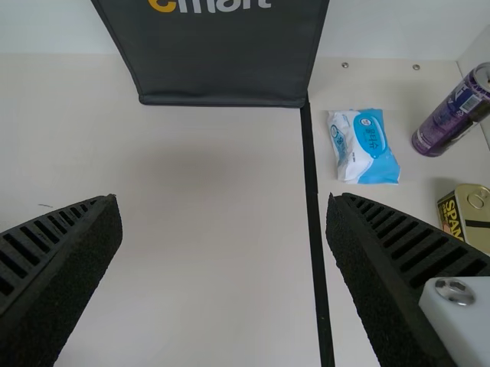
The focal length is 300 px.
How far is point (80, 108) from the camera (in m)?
0.530
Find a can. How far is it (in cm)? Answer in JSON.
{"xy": [465, 107], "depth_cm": 39.8}
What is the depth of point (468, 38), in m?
0.556
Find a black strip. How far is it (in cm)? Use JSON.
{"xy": [307, 130], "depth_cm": 51.9}
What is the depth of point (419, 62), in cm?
59.6
